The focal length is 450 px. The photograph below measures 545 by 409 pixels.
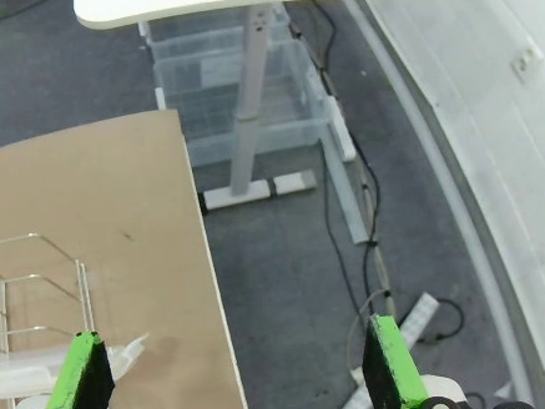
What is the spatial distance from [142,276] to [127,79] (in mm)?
1502

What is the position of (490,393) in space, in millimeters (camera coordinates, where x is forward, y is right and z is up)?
(1337, 758, -633)

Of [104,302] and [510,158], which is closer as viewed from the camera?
[104,302]

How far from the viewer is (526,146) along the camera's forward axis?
1241 millimetres

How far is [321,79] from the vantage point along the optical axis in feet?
6.20

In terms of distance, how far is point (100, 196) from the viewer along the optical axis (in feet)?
1.50

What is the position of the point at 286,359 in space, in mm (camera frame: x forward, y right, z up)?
(1365, 46, -486)

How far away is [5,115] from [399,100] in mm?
1669

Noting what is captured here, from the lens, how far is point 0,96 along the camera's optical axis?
1635 millimetres

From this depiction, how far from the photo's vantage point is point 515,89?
4.073 feet

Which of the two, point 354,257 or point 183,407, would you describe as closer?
point 183,407

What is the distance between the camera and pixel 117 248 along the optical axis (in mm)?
433

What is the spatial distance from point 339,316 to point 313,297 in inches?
4.22

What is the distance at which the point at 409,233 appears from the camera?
5.291ft

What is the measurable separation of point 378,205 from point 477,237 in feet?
1.34

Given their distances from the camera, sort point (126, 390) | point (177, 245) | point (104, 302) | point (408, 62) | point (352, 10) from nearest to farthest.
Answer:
1. point (126, 390)
2. point (104, 302)
3. point (177, 245)
4. point (408, 62)
5. point (352, 10)

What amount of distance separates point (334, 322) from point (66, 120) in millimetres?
1236

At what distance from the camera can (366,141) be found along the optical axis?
1787 millimetres

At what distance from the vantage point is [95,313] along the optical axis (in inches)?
15.64

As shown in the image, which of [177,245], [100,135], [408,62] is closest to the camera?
[177,245]

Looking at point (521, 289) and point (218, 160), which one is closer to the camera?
point (521, 289)

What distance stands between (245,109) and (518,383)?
4.111 feet

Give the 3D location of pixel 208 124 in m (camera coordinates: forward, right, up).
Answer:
(1.607, -0.227, 0.292)
